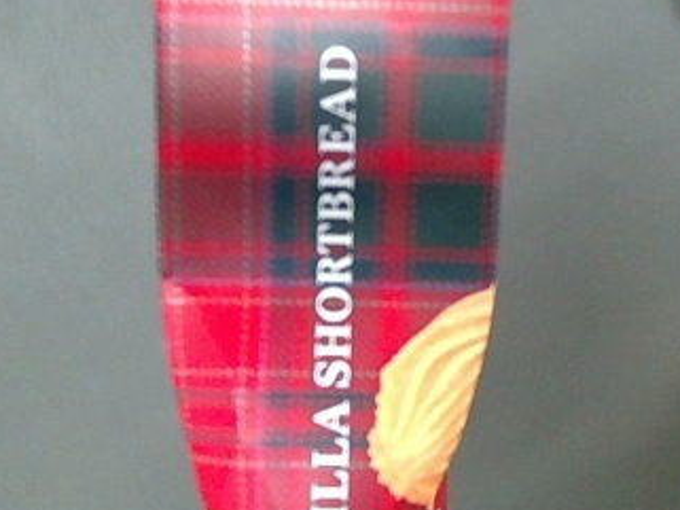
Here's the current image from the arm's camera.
What distance separates the box near (331, 231) from the camera? Answer: roughly 98 mm
